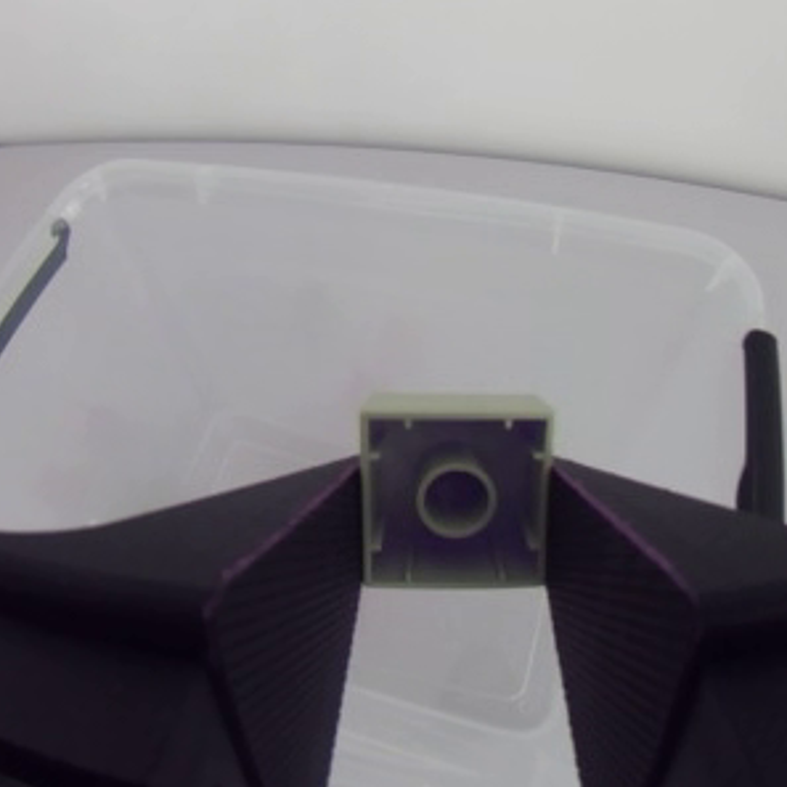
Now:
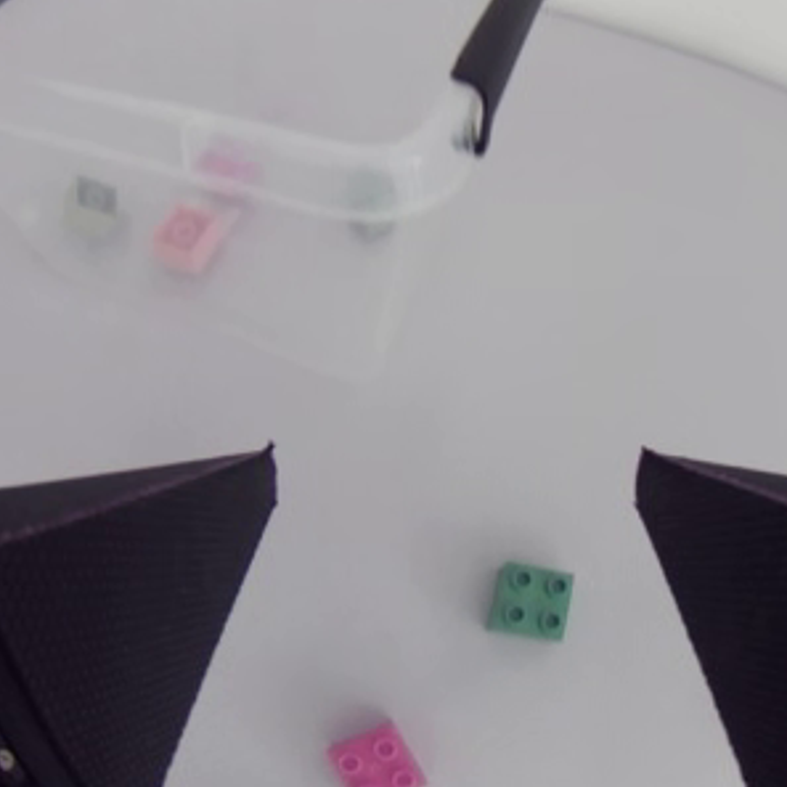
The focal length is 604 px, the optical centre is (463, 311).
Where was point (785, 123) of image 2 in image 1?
out of view
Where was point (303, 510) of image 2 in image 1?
out of view
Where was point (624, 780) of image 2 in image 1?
out of view
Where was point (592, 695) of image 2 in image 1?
out of view
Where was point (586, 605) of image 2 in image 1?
out of view
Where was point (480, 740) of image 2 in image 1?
out of view
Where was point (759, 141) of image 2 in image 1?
out of view
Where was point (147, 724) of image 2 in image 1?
on the gripper
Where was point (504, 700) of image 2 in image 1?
out of view
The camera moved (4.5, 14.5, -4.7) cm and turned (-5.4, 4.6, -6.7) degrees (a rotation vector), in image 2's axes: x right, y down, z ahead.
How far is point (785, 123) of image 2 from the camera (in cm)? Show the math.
Match in image 1: out of view, so can't triangulate
Depth by eye ≈ 49.4 cm
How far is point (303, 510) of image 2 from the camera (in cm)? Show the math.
Match in image 1: out of view, so can't triangulate
Depth by eye ≈ 26.7 cm
